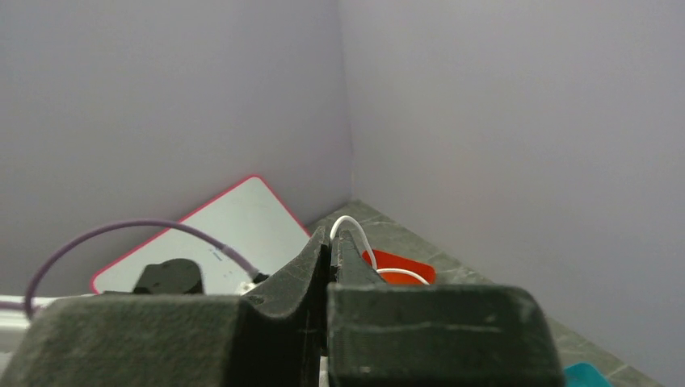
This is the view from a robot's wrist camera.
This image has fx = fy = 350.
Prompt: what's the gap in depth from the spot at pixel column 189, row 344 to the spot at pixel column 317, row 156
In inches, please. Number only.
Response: 38.8

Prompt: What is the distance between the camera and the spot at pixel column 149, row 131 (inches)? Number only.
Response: 27.3

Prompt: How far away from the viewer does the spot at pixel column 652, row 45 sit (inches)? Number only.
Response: 18.0

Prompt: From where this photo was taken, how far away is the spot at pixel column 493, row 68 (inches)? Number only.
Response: 25.0

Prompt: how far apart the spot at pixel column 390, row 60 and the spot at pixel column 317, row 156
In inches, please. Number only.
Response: 13.5

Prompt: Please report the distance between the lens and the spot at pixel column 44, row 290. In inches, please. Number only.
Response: 26.7

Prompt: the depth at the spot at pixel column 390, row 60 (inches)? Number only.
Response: 32.3

